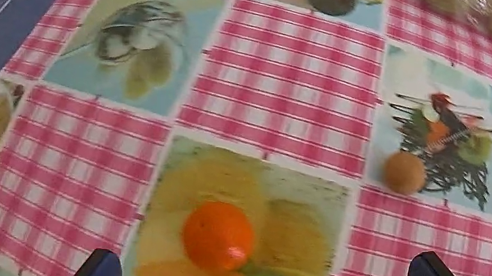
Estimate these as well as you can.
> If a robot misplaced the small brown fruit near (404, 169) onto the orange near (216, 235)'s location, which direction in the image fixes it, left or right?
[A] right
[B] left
[A]
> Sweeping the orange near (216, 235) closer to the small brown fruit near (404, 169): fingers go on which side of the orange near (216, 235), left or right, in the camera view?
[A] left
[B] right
[A]
